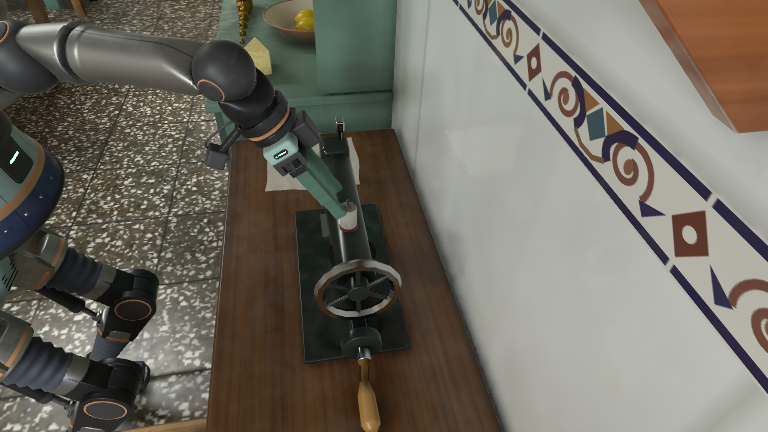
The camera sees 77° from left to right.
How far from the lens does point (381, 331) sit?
0.825 meters

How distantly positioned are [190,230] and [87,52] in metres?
1.651

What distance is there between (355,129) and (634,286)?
106.1 cm

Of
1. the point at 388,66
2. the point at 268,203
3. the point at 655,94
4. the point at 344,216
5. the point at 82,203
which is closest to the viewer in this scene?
the point at 655,94

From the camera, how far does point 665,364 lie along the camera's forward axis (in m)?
0.366

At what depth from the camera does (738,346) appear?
299mm

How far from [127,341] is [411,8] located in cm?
118.2

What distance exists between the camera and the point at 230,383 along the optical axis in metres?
0.757

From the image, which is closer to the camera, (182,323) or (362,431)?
(362,431)

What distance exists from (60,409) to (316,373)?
1215 mm

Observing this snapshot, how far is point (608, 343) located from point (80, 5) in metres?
4.518

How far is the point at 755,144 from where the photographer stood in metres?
0.275

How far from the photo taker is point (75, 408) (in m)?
1.151

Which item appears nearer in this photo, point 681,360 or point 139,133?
point 681,360

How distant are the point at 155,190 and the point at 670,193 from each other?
7.662 feet

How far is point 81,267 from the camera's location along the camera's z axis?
1.194 m

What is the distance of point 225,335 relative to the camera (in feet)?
2.691

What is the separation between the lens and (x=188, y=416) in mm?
1499

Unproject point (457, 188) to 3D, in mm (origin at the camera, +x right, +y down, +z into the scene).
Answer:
(127, -48, 832)

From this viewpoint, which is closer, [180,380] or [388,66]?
[388,66]

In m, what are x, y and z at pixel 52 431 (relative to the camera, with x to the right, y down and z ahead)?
(-1.004, 0.653, 1.454)

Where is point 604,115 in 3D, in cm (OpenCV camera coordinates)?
(18.7, -8.5, 40.7)

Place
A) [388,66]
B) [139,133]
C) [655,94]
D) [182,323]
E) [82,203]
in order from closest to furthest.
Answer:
1. [655,94]
2. [388,66]
3. [182,323]
4. [82,203]
5. [139,133]
